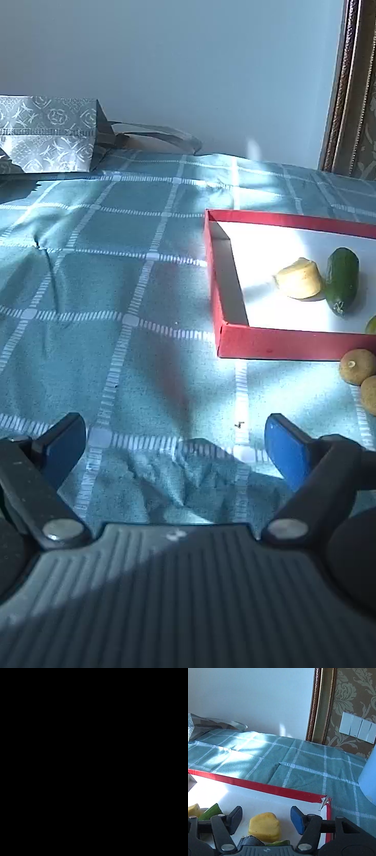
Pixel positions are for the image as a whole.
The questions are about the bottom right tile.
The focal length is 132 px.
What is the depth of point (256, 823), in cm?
18.5
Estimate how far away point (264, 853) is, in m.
0.052
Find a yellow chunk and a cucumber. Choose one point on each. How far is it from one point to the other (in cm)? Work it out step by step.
Yellow chunk: pixel (265, 827), depth ~ 17.9 cm
Cucumber: pixel (213, 809), depth ~ 18.5 cm
Gap across the image ~ 8.2 cm
Depth gap = 18.5 - 17.9 = 0.6 cm
Distance = sqrt(gap across the image**2 + depth gap**2) = sqrt(8.2**2 + 0.6**2) = 8.2 cm
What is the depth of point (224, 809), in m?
0.227
